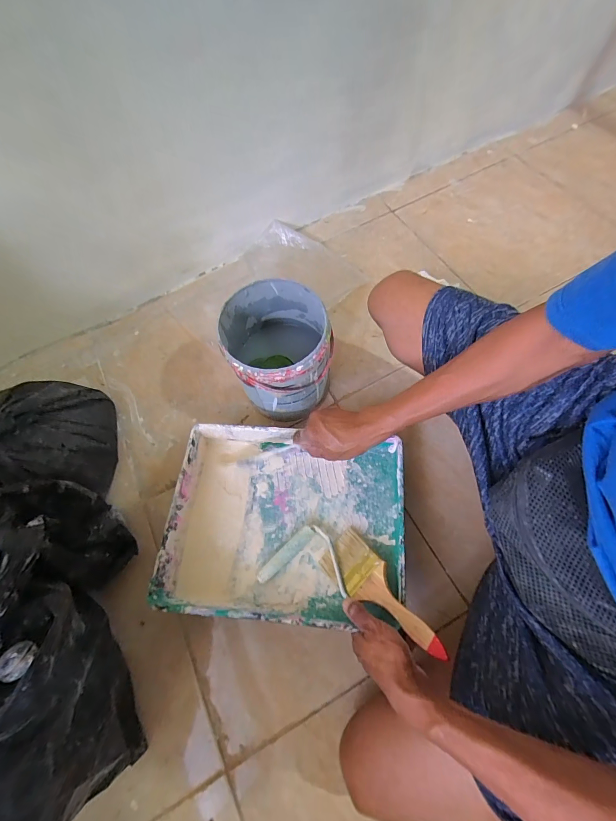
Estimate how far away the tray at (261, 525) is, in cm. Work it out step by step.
Edge pixels: (164, 528), (404, 528)
Actual span across the line of sight ~ 36.8 cm
Span in the image = 404 - 164 = 240 px
Focal length ~ 340 px
Distance from the camera = focal length * actual span / span in the image = 340 * 36.8 / 240 = 52.1 cm
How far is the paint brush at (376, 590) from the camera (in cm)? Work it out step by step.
Edge pixels: (334, 540), (446, 661)
Actual span across the line of sight ~ 20.8 cm
Span in the image = sqrt((446 - 334)**2 + (661 - 540)**2) = 165 px
Distance from the camera = focal length * actual span / span in the image = 340 * 20.8 / 165 = 42.9 cm
